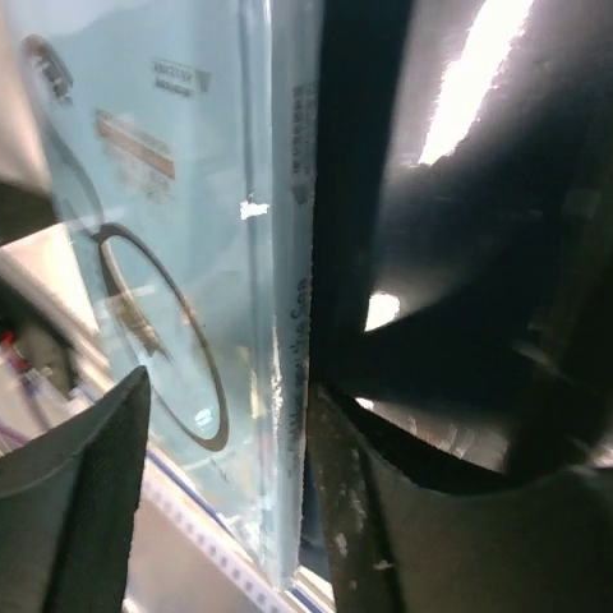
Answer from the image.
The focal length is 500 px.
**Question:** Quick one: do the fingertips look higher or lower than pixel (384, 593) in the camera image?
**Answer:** higher

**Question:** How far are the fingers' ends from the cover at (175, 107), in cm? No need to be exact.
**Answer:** around 8 centimetres

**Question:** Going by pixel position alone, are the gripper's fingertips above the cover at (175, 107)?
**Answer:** no

